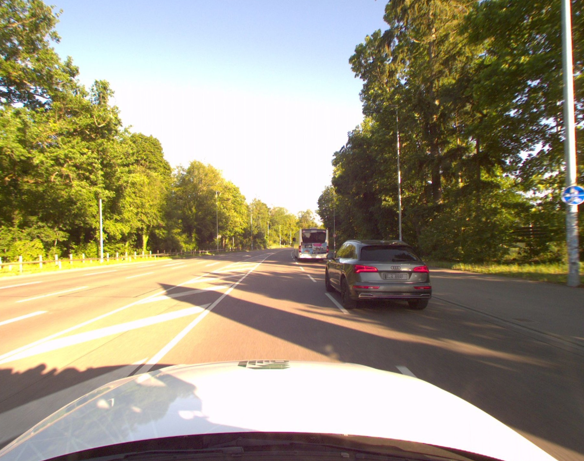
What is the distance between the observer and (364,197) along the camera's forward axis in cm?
3522

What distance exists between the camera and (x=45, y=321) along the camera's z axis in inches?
229

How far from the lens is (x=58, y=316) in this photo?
20.6ft

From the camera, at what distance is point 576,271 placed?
1361cm

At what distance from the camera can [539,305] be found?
8.08 meters

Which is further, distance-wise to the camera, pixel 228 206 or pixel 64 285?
pixel 228 206

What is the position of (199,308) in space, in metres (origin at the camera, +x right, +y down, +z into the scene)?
(-2.26, 1.86, 7.31)

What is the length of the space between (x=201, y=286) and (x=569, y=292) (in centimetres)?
1145

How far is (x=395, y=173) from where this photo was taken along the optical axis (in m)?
31.7

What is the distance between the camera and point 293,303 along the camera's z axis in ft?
26.8

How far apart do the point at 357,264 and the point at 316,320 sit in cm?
147

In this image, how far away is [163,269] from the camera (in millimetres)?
19147

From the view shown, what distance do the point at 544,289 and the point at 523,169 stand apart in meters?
8.27

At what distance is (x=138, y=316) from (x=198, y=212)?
5286 cm

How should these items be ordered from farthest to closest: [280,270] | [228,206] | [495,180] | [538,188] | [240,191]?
[240,191], [228,206], [495,180], [280,270], [538,188]

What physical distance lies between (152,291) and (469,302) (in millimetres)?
9387

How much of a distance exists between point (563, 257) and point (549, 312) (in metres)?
10.1

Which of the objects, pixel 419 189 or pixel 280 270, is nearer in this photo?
pixel 280 270

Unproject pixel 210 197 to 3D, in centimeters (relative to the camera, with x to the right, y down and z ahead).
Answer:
(-1549, -612, 5741)

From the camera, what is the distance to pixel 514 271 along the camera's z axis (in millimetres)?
14678

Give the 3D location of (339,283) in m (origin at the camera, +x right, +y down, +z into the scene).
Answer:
(1.19, 1.38, 8.32)

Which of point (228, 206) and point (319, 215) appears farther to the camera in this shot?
point (319, 215)

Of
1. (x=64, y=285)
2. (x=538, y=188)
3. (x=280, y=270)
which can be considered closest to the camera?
(x=64, y=285)
